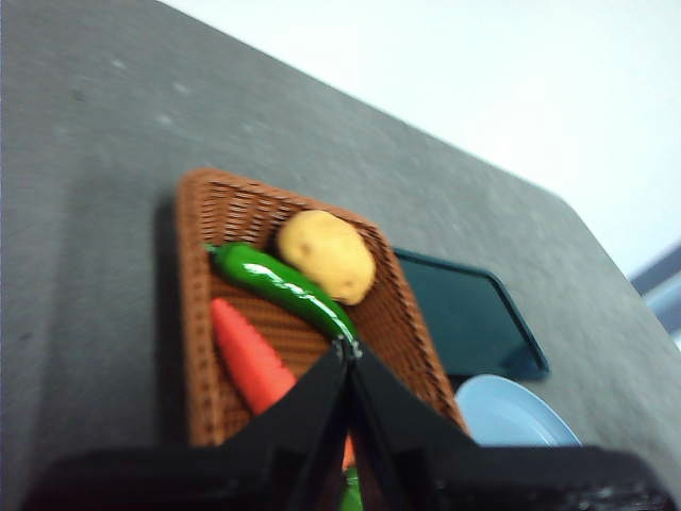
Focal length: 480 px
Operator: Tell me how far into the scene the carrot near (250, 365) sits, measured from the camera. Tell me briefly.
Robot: Relative to the camera, the carrot near (250, 365) sits at a depth of 30.1 centimeters.
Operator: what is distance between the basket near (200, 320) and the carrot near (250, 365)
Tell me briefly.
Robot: From the basket near (200, 320) to the carrot near (250, 365) it is 5.2 centimeters.
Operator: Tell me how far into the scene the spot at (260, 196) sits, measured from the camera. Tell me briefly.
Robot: The spot at (260, 196) has a depth from the camera of 37.9 centimeters.
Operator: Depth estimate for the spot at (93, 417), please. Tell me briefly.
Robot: The spot at (93, 417) is at a depth of 26.4 centimeters.
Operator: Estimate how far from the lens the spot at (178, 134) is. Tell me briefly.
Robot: The spot at (178, 134) sits 46.8 centimeters from the camera.
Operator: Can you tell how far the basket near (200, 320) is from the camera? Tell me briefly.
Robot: The depth of the basket near (200, 320) is 26.7 centimeters.
